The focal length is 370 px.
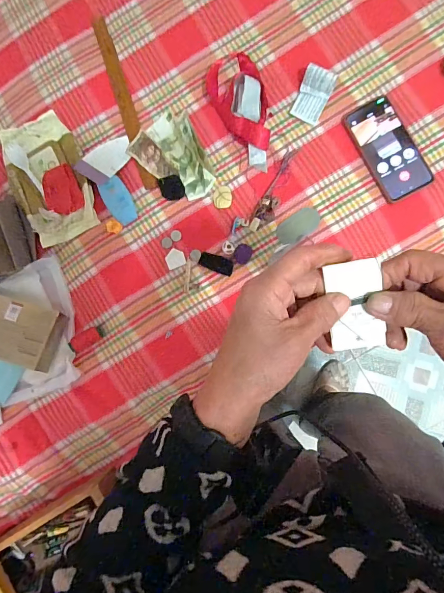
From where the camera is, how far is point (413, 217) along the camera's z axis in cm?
59.1

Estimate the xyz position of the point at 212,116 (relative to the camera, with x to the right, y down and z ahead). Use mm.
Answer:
(-17, -312, 642)

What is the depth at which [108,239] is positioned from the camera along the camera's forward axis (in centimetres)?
64.0

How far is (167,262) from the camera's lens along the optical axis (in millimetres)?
621

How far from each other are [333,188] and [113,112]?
1.339 feet

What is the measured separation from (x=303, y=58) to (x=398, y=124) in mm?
195

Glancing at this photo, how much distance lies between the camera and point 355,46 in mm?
614

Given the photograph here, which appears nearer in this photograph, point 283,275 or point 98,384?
point 283,275

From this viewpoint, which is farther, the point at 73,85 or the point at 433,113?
the point at 73,85

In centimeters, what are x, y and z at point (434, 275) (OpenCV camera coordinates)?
(15.1, -1.5, 25.9)

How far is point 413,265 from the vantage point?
10.46 inches

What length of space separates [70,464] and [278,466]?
1.517 feet

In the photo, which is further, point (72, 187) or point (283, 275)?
point (72, 187)

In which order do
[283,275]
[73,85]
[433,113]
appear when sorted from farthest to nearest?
1. [73,85]
2. [433,113]
3. [283,275]

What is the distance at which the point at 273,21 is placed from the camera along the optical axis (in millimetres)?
636

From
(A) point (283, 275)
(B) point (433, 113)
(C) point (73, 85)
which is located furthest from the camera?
(C) point (73, 85)

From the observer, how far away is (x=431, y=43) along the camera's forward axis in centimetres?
59.6

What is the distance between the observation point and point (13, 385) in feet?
2.041

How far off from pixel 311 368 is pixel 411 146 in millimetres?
782

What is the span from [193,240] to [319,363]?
768mm

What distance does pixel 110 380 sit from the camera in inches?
24.10

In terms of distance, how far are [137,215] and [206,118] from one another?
206 millimetres

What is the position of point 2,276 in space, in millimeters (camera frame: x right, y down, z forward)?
(-374, -33, 626)
